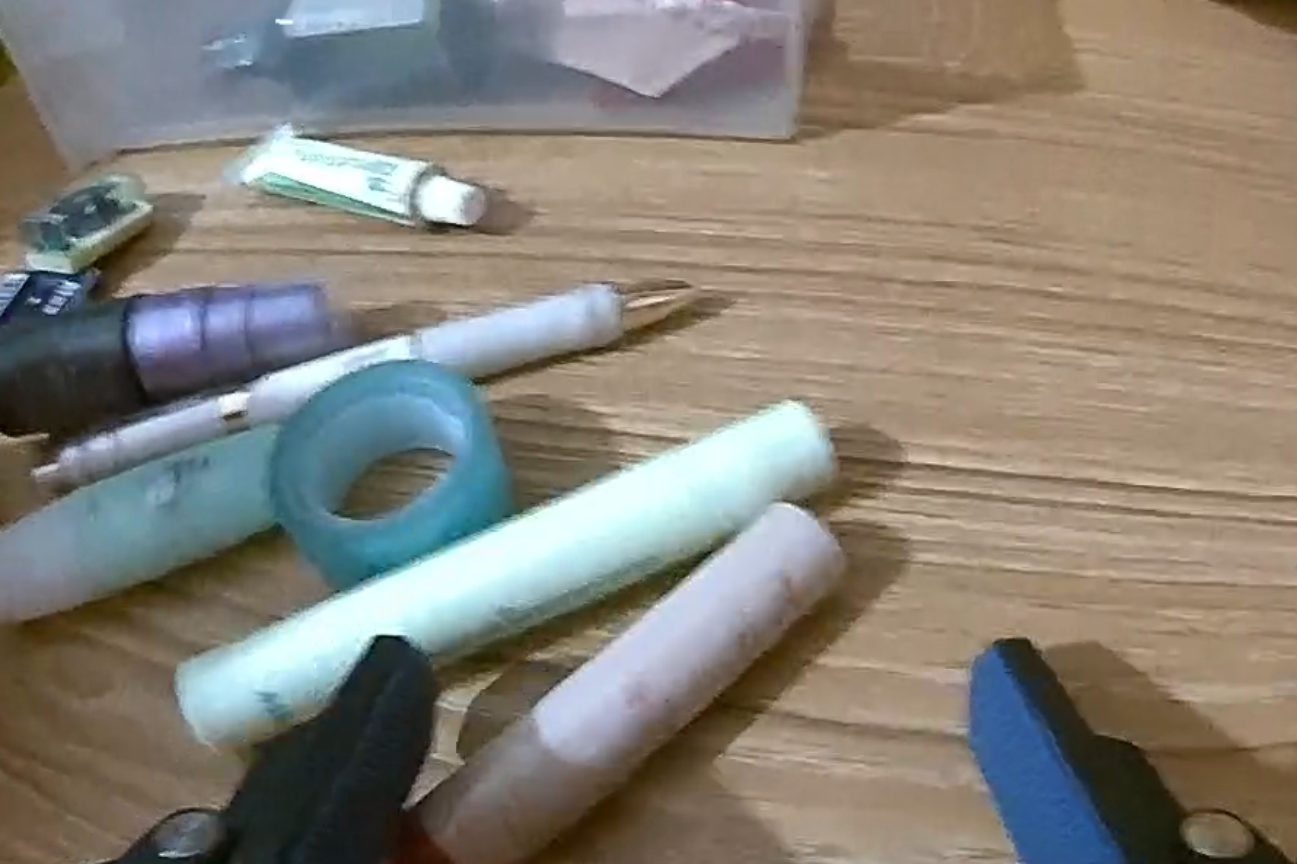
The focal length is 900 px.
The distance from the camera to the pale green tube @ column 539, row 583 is one hundred twenty-eight millimetres.
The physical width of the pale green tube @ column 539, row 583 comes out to sixteen millimetres.
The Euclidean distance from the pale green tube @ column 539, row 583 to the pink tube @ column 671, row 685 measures twenty-five millimetres.
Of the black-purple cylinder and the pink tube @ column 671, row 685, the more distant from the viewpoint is the black-purple cylinder.
